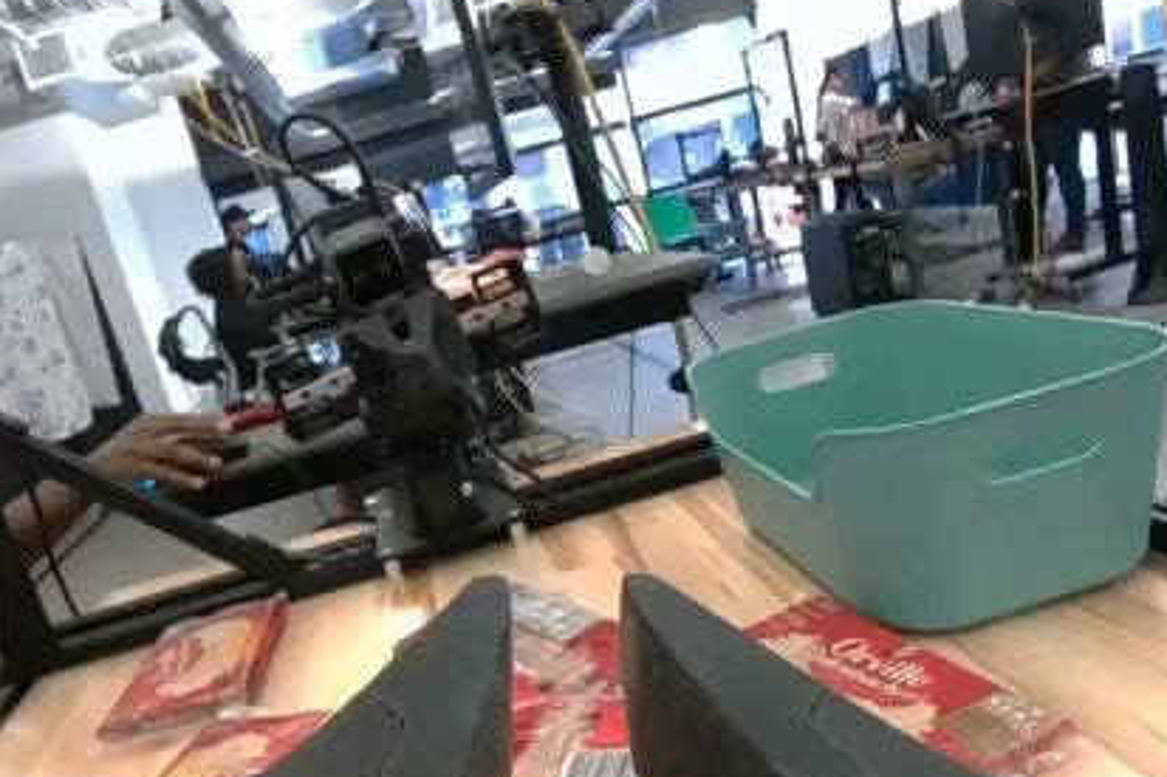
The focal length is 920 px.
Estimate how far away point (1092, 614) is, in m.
0.442
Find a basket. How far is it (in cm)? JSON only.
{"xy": [936, 428], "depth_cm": 41.2}
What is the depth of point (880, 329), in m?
0.671
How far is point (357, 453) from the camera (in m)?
1.067
